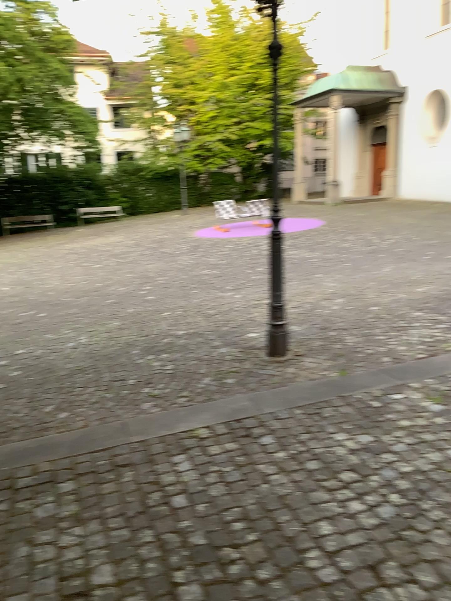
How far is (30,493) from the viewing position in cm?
256

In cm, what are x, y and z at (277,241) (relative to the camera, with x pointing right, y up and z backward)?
(44, 50, -437)

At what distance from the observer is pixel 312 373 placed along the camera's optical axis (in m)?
4.02

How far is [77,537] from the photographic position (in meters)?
2.21

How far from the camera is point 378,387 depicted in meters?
3.54

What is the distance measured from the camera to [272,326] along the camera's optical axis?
14.9 feet

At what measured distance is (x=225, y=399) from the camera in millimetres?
3648

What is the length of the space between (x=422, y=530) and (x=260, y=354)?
262 cm

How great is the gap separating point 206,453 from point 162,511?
20.7 inches

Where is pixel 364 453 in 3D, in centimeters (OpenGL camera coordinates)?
(74, -83, -270)

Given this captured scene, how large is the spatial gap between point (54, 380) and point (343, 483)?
2.89 metres

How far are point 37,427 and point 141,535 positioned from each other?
1.73 metres

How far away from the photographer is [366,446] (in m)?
2.77

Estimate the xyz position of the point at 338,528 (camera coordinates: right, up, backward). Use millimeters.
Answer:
(479, -984, -2145)

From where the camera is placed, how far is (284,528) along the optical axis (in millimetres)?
2168

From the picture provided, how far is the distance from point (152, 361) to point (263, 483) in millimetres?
2396

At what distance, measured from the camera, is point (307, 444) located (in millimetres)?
2848

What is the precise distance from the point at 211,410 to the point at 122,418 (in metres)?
0.68
